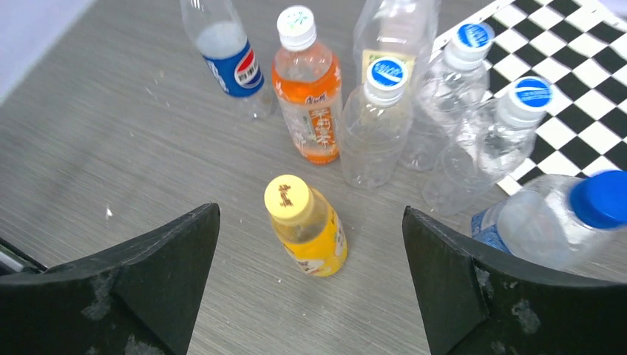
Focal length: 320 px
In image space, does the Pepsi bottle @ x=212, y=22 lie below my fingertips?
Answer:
Nope.
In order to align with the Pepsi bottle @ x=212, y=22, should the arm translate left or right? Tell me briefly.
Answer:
It's left for the Pepsi bottle @ x=212, y=22.
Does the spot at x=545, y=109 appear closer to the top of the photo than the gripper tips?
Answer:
Yep.
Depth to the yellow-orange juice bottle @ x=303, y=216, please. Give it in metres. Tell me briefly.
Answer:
About 0.207 m.
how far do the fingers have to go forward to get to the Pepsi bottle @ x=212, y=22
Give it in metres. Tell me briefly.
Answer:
The Pepsi bottle @ x=212, y=22: 0.242 m.
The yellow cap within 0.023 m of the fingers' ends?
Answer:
nope
